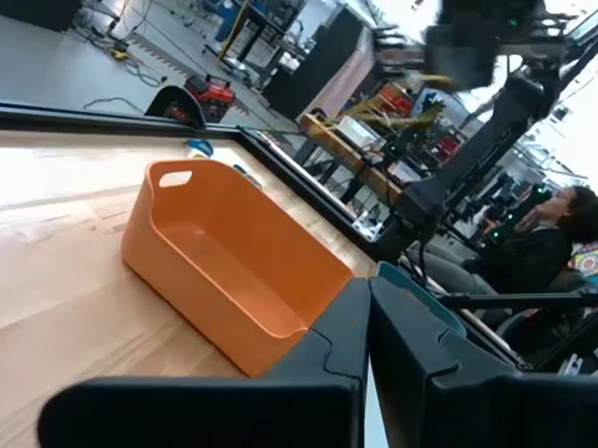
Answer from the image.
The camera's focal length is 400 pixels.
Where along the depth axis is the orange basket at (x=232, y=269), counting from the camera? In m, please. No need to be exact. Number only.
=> 0.43
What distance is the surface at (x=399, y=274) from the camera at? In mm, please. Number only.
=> 527
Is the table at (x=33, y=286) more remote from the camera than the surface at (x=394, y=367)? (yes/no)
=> yes
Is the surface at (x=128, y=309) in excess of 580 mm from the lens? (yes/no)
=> no
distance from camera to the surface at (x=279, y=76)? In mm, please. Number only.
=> 4510
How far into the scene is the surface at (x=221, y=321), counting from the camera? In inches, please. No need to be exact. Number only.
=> 12
